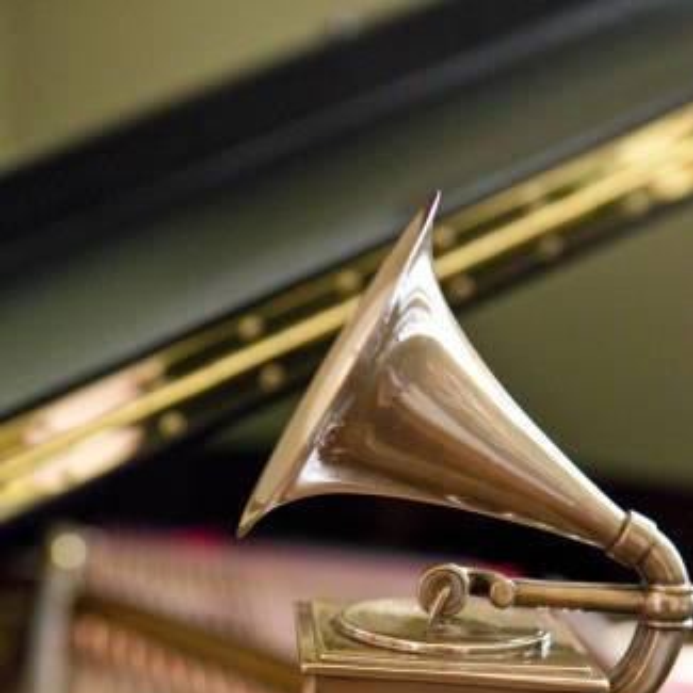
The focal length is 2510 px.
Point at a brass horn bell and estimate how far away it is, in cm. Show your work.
Pixel: (465, 461)
Edges: (337, 342), (657, 687)
Apparent size = √((657 − 337)² + (687 − 342)²) = 471 px
Actual size ≈ 12.8 cm
Depth = focal length × actual size / apparent size = 2510 × 12.8 / 471 = 68.2 cm
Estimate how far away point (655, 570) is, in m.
0.692
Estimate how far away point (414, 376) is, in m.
0.678
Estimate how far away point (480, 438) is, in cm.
68.2
